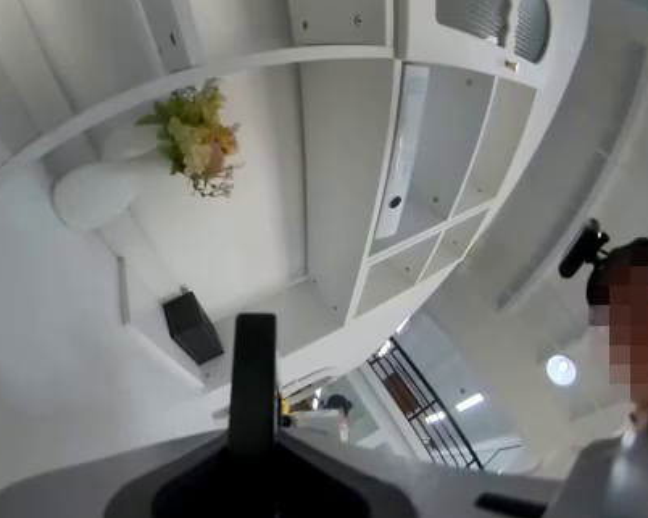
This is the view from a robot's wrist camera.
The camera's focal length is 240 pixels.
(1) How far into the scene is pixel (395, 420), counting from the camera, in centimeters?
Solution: 371
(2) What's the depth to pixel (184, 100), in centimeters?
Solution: 30
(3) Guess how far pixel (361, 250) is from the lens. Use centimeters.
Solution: 56
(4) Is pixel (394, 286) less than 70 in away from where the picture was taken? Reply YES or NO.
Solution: YES
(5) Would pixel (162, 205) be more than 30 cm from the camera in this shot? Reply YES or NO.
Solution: YES
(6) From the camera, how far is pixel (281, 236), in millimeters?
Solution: 721
